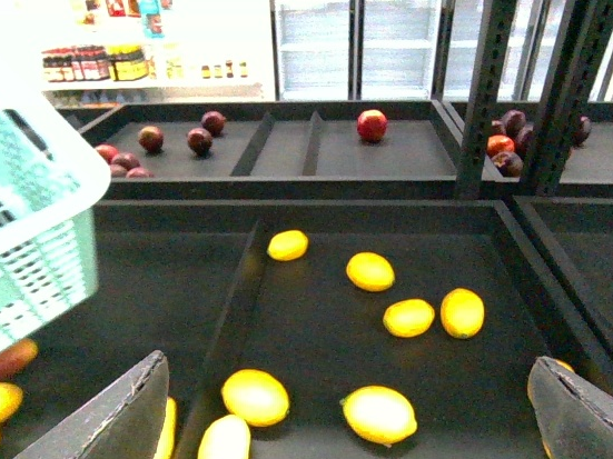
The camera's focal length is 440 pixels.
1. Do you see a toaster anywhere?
No.
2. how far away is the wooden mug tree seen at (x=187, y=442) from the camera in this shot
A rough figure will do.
No wooden mug tree in this image.
